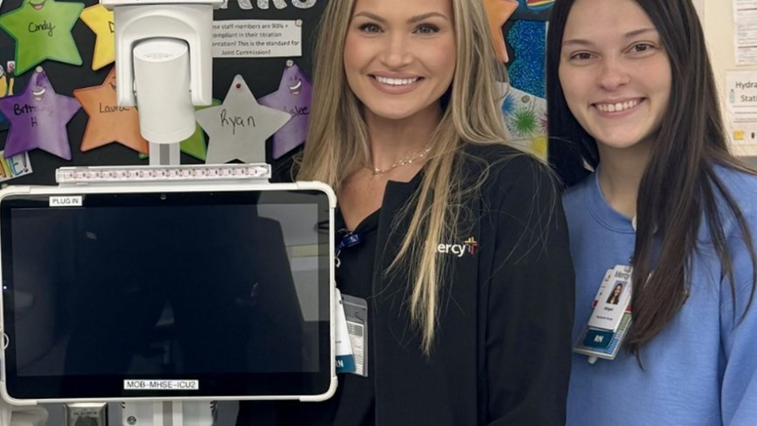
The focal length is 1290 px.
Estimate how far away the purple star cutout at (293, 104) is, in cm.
198.7
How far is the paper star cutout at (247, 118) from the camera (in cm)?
199.4
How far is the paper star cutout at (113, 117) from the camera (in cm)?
199.1
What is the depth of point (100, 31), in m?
1.981
